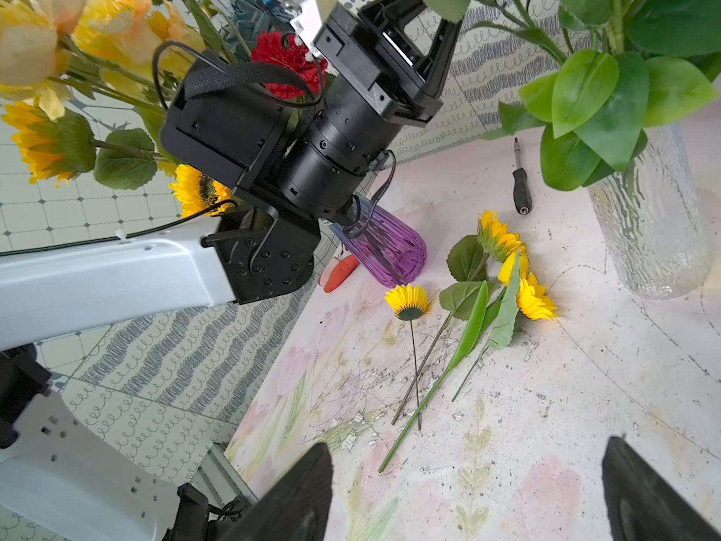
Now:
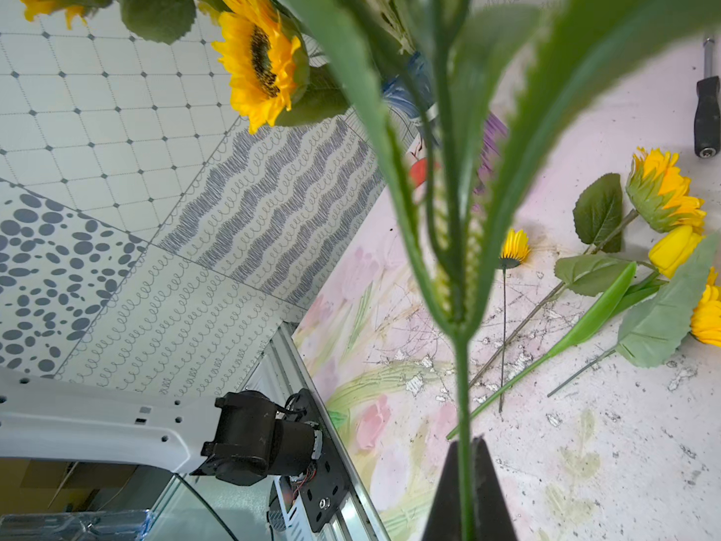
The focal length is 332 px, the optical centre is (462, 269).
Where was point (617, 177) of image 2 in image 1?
[475, 237]
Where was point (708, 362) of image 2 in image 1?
[544, 334]
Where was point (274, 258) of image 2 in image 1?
[204, 375]
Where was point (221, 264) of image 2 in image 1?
[147, 389]
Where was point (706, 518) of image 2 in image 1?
[557, 434]
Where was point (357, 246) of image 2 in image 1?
[290, 346]
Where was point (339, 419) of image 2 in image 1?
hidden
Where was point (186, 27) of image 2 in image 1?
[148, 178]
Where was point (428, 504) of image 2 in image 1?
[367, 539]
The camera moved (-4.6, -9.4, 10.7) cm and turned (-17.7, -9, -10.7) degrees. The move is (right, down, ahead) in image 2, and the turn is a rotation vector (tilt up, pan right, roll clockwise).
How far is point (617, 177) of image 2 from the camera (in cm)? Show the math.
In image 1: (475, 237)
Lens distortion: small
With the camera's turn undone = (475, 237) rotated by (17.7, 9, 10.7) degrees = (548, 134)
Parallax in x = 548 − 617 = -69 px
Pixels from centre = 548 − 462 = 86 px
Depth = (focal length × move right − pixels from centre × move ahead) / parallax = (332 × (-4.6) − 86 × 10.7) / (-69) = (-1527.2 − 920.2) / (-69) = -2447.4 / (-69) = 35.5 cm
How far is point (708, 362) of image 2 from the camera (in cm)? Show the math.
In image 1: (544, 334)
Lens distortion: small
With the camera's turn undone = (544, 334) rotated by (17.7, 9, 10.7) degrees = (595, 251)
Parallax in x = 595 − 708 = -113 px
Pixels from centre = 595 − 462 = 133 px
Depth = (focal length × move right − pixels from centre × move ahead) / parallax = (332 × (-4.6) − 133 × 10.7) / (-113) = (-1527.2 − 1423.1) / (-113) = -2950.3 / (-113) = 26.1 cm
